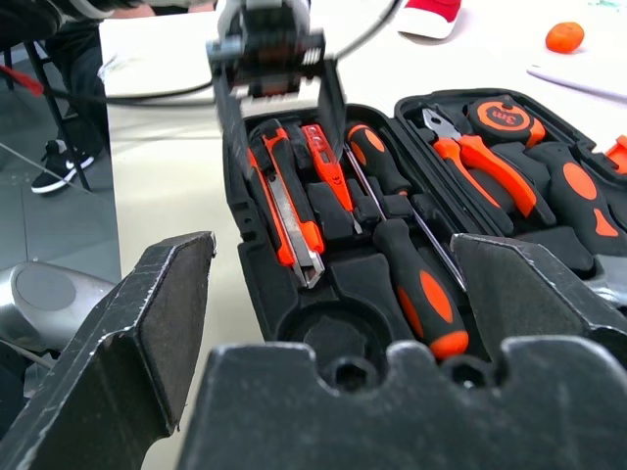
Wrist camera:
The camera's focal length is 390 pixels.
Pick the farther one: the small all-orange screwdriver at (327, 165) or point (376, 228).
The small all-orange screwdriver at (327, 165)

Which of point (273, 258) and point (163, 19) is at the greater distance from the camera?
Point (163, 19)

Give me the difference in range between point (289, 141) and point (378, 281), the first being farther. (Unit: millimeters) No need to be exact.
77mm

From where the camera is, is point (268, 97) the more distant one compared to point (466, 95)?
No

